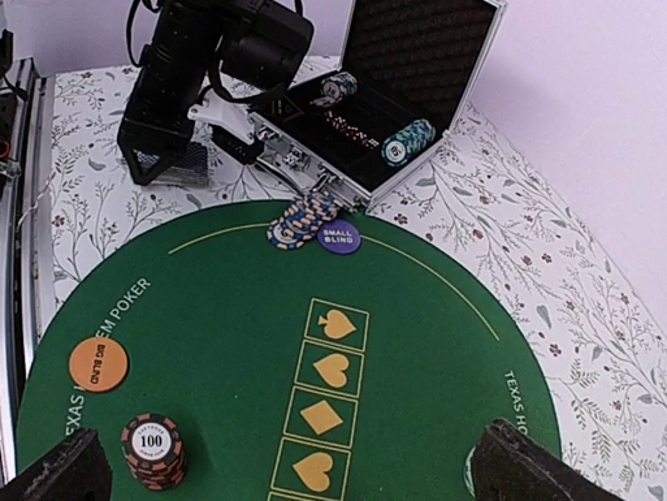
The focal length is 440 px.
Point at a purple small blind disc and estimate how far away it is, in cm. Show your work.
Pixel: (338, 237)
Edges: (326, 224), (354, 252)
Span in pixels = √((354 - 326)² + (252 - 224)²) = 40 px
True span ≈ 4.3 cm
Depth = focal length × true span / span in pixels = 440 × 4.3 / 40 = 47.3 cm
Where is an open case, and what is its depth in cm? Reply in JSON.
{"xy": [414, 35], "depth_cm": 53.6}
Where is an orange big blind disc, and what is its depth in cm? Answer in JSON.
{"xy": [98, 365], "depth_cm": 32.0}
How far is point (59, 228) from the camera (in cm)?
40.8
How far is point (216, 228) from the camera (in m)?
0.443
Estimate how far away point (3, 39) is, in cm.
38.0
